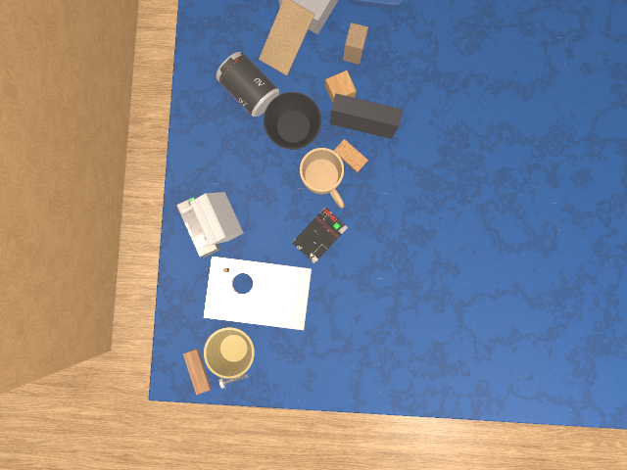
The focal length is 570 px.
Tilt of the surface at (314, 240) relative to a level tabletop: 0°
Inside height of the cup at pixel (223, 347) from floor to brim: 6.5 centimeters
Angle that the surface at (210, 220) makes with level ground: 22°
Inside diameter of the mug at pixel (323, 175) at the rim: 7.6 centimeters
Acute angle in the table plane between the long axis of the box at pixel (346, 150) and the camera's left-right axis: 42°
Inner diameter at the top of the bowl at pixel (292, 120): 11.0 centimeters
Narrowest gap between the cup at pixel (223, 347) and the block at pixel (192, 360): 3.0 centimeters
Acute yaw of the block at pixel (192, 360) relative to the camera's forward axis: 16°
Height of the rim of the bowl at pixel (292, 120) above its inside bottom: 4.6 centimeters
